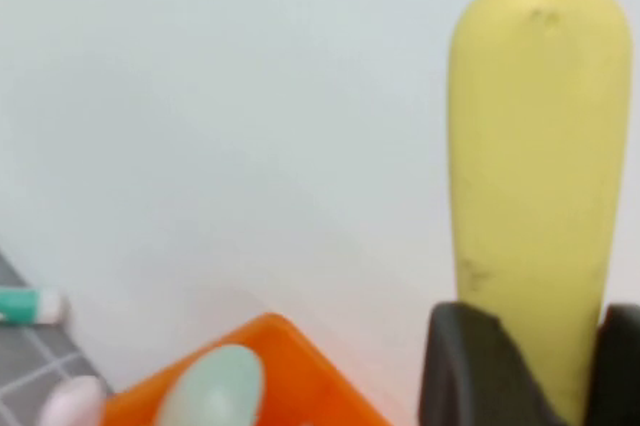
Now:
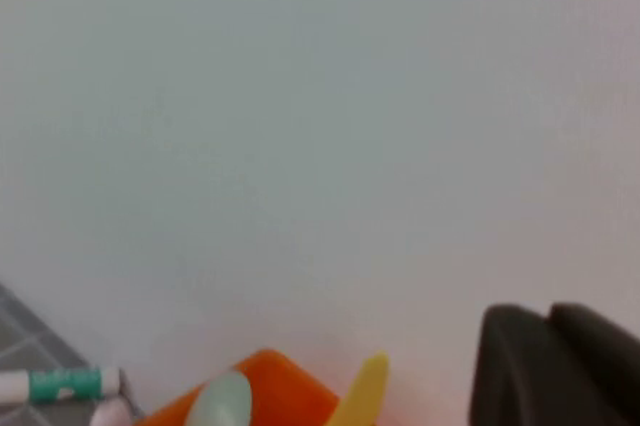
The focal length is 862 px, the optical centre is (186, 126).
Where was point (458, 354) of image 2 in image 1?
hidden
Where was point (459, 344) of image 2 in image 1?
hidden
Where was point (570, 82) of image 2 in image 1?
out of view
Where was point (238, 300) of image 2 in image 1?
[230, 241]
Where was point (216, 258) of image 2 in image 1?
[212, 185]
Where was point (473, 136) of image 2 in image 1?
hidden
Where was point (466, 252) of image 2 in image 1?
hidden
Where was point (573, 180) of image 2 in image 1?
out of view
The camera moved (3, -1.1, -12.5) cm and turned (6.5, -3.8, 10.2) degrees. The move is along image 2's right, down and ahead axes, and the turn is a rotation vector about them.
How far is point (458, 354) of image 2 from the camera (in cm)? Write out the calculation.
In image 1: hidden, so can't triangulate
Depth by eye ≈ 44.0 cm
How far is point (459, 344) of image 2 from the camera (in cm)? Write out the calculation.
In image 1: hidden, so can't triangulate
Depth by eye ≈ 43.9 cm
